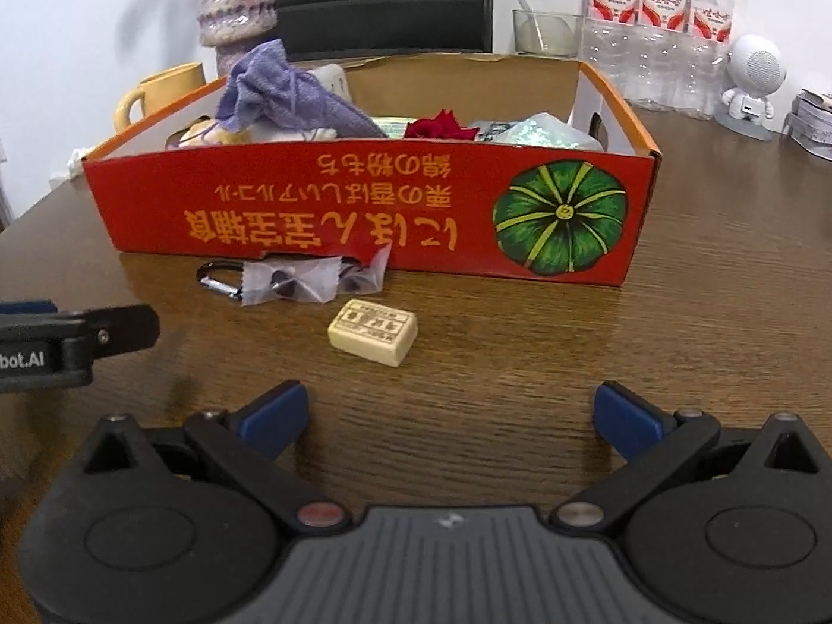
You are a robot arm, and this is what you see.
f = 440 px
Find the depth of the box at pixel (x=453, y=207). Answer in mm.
191
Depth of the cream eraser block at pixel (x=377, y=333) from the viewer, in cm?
17.2
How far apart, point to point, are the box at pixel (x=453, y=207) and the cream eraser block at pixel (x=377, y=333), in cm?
6.4
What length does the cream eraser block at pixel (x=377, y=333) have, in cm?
3.4
